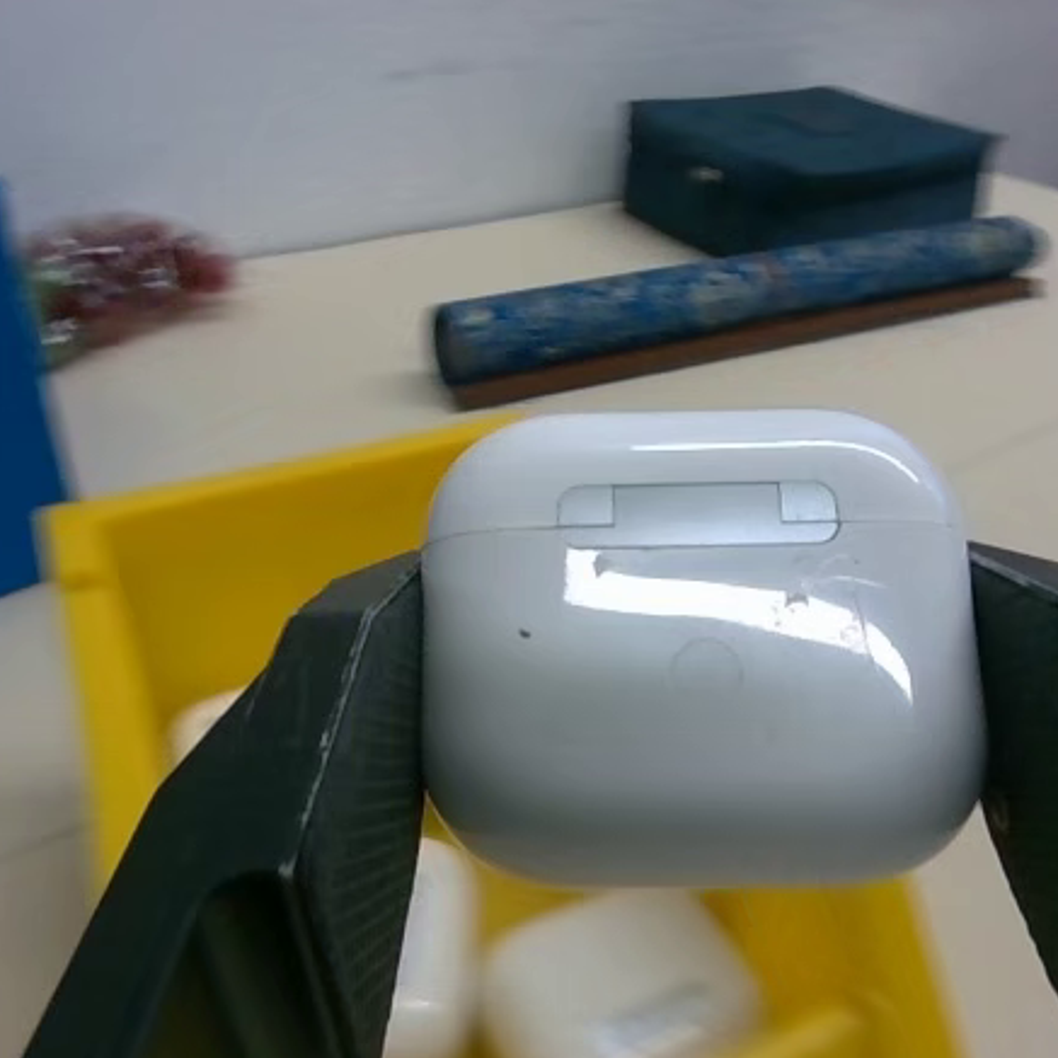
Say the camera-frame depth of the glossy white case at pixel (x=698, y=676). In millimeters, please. 81
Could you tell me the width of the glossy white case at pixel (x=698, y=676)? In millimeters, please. 49
